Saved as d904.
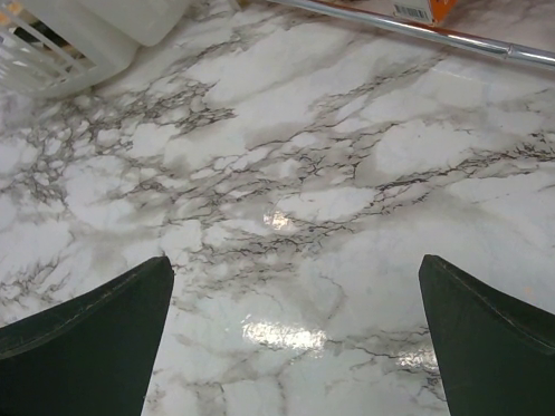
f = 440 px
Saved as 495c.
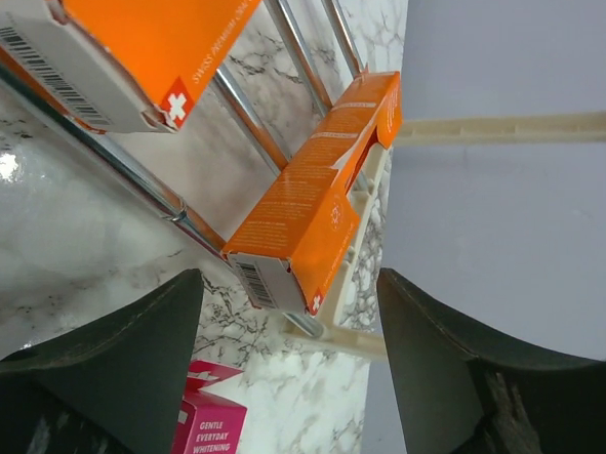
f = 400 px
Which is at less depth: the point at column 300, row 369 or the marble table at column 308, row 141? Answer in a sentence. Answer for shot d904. Of the point at column 300, row 369 and the marble table at column 308, row 141, the camera is closer to the point at column 300, row 369.
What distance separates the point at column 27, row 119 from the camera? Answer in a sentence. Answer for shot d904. Relative to the camera, the point at column 27, row 119 sits at a depth of 23.3 in.
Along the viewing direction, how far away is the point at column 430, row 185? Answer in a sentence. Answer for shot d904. The z-distance from the camera to the point at column 430, row 185 is 10.7 in.
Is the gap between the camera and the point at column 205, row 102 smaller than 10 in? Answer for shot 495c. yes
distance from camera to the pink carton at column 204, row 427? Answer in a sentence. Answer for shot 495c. The pink carton at column 204, row 427 sits 6.3 in from the camera.
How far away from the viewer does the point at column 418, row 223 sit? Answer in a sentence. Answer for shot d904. The distance from the camera to the point at column 418, row 223 comes out to 10.4 in.
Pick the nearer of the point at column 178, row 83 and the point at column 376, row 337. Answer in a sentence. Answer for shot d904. Of the point at column 178, row 83 and the point at column 376, row 337, the one in front from the camera's view is the point at column 376, row 337.
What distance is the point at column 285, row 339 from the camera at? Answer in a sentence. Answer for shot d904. By my estimate, the point at column 285, row 339 is 10.8 in from the camera.
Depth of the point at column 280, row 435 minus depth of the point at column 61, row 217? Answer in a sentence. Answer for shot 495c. The point at column 280, row 435 is more remote from the camera than the point at column 61, row 217 by 6.0 in.
